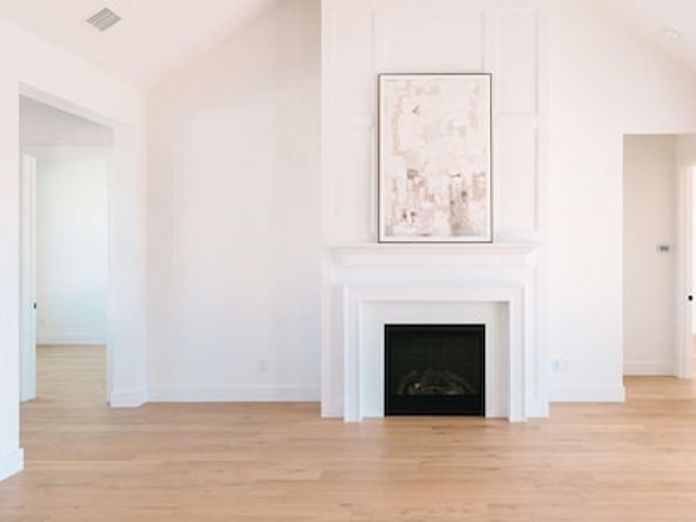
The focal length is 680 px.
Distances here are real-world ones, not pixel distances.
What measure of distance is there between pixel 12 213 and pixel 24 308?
8.22 feet

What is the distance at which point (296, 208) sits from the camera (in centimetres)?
612

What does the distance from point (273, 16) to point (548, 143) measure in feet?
8.79

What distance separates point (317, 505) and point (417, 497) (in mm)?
542

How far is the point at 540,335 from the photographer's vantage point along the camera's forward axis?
5.40 metres

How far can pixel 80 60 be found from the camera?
16.4 feet

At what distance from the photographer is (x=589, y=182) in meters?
5.92

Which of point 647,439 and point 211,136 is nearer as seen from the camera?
point 647,439

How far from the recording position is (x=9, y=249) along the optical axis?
4.24 metres

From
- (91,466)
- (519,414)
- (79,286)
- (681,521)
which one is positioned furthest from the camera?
(79,286)

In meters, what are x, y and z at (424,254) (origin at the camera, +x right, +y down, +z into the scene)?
(0.61, -0.05, 5.40)

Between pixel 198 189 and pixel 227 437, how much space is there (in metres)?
2.29

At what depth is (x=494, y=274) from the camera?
538 centimetres

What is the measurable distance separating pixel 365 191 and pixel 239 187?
1263mm

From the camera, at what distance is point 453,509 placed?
3.52 metres

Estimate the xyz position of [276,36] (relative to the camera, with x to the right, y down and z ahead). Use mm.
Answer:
(-624, -1990, 6110)

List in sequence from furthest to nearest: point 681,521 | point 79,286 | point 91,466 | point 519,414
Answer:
point 79,286 → point 519,414 → point 91,466 → point 681,521

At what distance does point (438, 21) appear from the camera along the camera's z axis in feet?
18.0

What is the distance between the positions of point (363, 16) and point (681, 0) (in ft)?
7.96

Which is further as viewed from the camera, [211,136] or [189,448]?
[211,136]

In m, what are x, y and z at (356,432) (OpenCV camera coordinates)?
(0.07, 1.26, 5.07)

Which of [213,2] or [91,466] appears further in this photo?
[213,2]

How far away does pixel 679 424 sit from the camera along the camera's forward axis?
507 centimetres
